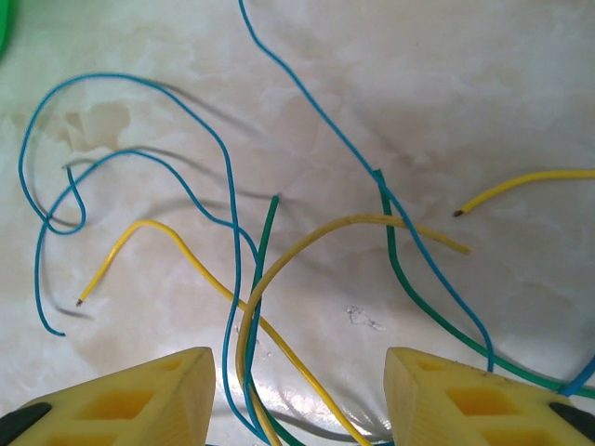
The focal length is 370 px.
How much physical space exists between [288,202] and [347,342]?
0.215 ft

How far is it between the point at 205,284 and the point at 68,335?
0.08m

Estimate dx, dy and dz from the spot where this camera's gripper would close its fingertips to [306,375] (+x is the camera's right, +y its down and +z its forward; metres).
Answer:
(0.003, 0.029, 0.064)

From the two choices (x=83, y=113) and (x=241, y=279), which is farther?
(x=83, y=113)

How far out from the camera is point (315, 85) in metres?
0.16

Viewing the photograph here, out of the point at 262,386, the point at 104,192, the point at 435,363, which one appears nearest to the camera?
the point at 435,363

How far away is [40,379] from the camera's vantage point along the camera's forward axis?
19.1 centimetres

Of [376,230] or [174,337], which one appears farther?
[174,337]

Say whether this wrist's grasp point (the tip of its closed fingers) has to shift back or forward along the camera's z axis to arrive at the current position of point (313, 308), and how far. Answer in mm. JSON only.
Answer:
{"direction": "forward", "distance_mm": 66}

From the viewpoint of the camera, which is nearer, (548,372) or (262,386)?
(548,372)

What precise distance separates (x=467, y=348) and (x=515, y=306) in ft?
0.08

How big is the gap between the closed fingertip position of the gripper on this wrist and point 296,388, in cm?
7.6

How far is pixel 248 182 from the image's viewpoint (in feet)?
0.55

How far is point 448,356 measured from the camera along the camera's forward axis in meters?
0.15

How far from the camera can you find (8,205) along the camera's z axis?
0.654ft

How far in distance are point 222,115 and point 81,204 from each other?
0.09m

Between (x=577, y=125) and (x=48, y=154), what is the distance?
247 mm

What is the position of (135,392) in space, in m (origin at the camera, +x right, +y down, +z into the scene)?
(-0.032, 0.032, 0.071)

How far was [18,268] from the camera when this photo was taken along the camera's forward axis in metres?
0.20

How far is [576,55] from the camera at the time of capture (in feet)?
0.45

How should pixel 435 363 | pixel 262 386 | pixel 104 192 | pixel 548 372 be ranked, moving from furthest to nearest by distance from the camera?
1. pixel 104 192
2. pixel 262 386
3. pixel 548 372
4. pixel 435 363

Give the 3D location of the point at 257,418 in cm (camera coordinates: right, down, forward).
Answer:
(-1.7, 8.3, 15.6)

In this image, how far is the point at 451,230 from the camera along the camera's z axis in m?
0.15

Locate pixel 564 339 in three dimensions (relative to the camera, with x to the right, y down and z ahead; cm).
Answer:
(10.1, 4.3, 13.7)

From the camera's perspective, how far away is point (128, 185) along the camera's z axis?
0.18 meters

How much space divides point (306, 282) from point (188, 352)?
3.15 inches

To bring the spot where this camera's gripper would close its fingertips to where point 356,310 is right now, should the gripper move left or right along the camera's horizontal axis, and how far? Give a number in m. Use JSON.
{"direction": "right", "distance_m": 0.024}
